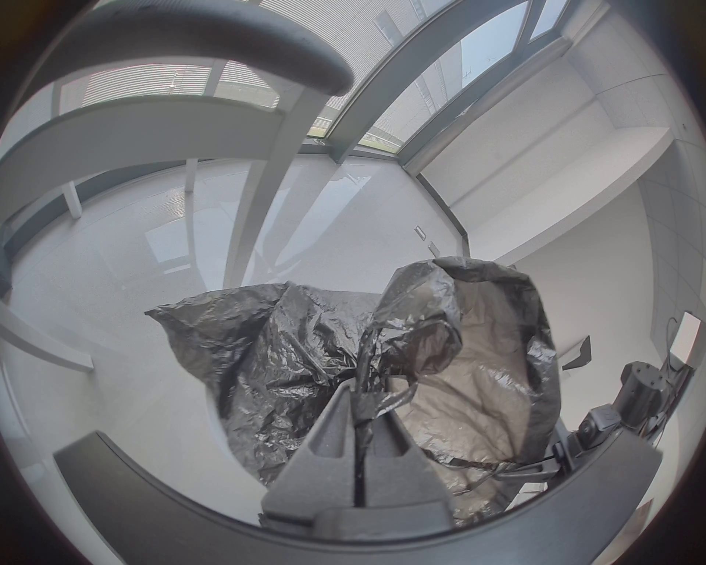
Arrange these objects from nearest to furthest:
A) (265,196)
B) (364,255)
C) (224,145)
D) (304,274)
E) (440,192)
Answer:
(224,145) → (265,196) → (304,274) → (364,255) → (440,192)

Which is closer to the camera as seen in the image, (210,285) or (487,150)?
(210,285)

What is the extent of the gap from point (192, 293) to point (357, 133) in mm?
1022

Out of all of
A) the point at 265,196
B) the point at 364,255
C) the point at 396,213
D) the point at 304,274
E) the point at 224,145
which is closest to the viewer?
the point at 224,145

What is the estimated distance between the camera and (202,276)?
363 millimetres

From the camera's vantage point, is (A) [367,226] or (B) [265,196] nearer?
(B) [265,196]

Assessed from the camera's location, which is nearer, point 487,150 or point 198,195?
point 198,195

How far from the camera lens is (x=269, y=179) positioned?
0.146 m

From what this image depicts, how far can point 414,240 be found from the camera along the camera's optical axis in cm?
115.4

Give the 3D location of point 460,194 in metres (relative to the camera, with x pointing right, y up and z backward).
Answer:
(1.373, 1.147, -2.096)

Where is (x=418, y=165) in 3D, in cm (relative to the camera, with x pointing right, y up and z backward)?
(75.0, 138.1, -191.8)

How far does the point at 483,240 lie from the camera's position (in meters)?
1.787

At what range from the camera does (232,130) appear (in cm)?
9.0

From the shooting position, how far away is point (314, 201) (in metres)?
0.724

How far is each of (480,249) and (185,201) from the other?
2155mm

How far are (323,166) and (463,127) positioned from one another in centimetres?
181.3

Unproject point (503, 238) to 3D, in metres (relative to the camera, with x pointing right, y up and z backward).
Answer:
(1.400, 0.424, -1.462)

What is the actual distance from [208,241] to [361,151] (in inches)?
51.01

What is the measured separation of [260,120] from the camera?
0.095m

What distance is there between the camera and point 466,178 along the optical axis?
194.3 cm

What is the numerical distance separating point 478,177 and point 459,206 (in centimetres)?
44.8

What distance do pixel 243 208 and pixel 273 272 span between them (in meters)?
0.340

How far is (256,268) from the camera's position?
0.462m
